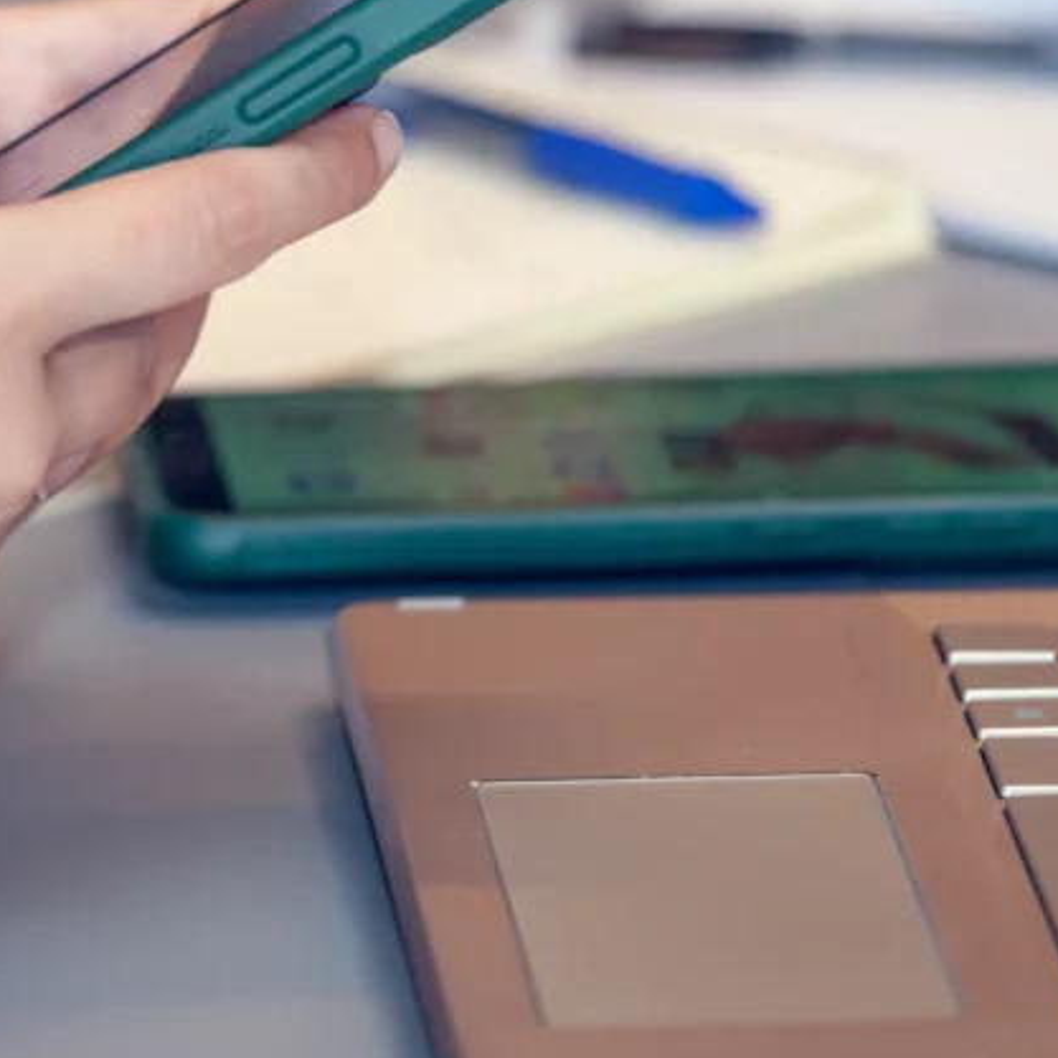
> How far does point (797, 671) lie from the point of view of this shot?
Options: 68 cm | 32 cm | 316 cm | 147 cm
68 cm
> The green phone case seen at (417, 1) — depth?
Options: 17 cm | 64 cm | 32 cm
64 cm
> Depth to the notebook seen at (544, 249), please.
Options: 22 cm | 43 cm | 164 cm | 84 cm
84 cm
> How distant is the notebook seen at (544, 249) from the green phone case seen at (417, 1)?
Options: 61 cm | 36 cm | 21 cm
21 cm
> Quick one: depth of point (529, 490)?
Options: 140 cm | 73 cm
73 cm
